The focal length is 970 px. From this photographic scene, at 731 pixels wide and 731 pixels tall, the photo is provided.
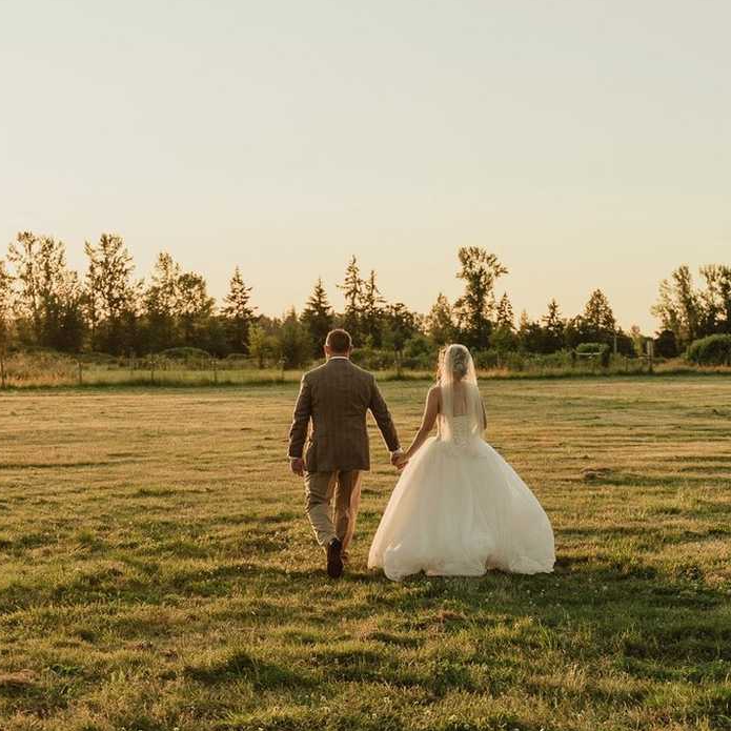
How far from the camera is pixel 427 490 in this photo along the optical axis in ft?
31.5

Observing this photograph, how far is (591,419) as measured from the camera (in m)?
27.5

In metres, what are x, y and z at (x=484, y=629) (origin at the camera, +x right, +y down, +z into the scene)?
(0.88, 1.96, 7.14)

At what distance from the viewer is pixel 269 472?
54.8 ft

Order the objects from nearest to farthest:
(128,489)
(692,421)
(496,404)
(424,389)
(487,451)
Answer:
(487,451)
(128,489)
(692,421)
(496,404)
(424,389)

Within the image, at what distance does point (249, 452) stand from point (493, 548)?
11.1 meters

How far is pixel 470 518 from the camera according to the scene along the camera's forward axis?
9.34 metres

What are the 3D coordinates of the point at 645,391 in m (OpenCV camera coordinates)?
(12.27, 1.17, 42.52)

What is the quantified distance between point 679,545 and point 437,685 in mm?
5116

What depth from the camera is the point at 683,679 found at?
5.98m

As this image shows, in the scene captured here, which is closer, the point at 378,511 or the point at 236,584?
the point at 236,584

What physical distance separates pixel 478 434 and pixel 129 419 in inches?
793

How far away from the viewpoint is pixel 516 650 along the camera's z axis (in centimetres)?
664

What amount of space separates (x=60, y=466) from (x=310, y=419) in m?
9.29

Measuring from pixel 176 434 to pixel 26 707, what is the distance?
59.6 ft

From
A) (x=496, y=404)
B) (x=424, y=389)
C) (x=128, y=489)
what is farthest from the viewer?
(x=424, y=389)

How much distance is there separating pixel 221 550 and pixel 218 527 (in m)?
1.32

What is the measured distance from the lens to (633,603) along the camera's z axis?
7.92m

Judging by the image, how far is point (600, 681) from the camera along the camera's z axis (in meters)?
5.94

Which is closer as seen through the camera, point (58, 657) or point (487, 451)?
point (58, 657)

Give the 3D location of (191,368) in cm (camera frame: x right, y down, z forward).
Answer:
(-1121, 23, 6268)

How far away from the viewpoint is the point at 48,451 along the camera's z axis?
20022 millimetres

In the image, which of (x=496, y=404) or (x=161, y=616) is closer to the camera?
(x=161, y=616)
